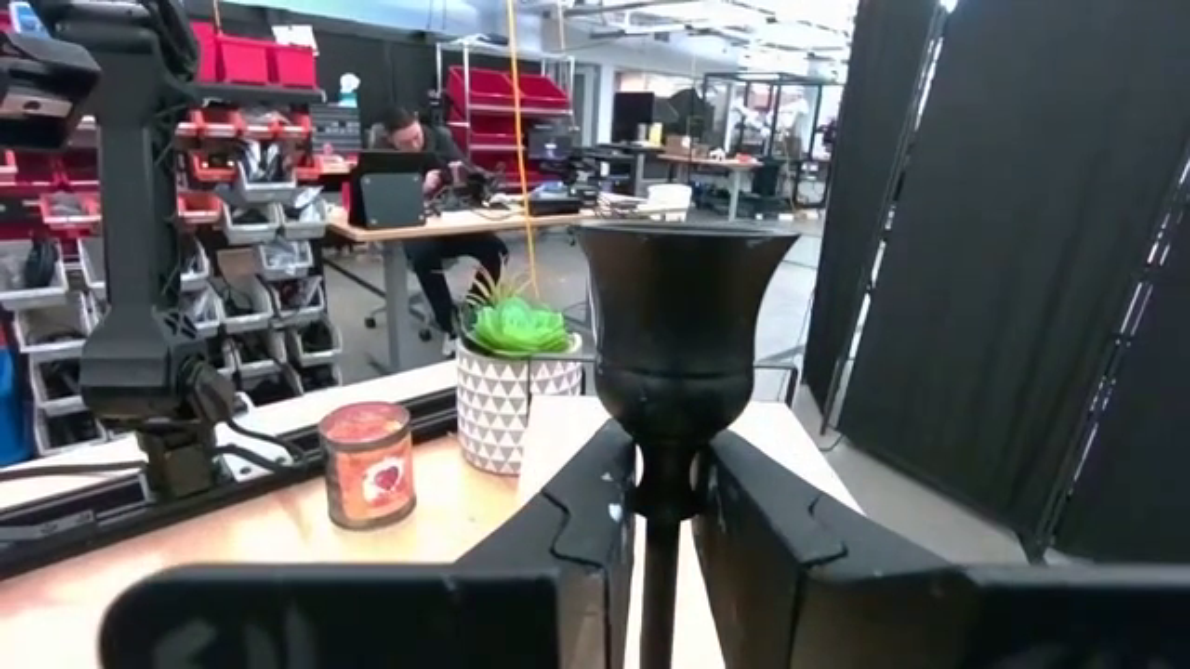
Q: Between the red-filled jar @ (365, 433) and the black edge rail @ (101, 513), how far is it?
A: ~22.3 centimeters
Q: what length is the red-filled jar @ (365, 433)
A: ~10.8 centimeters
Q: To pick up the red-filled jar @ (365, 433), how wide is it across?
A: ~7.1 centimeters
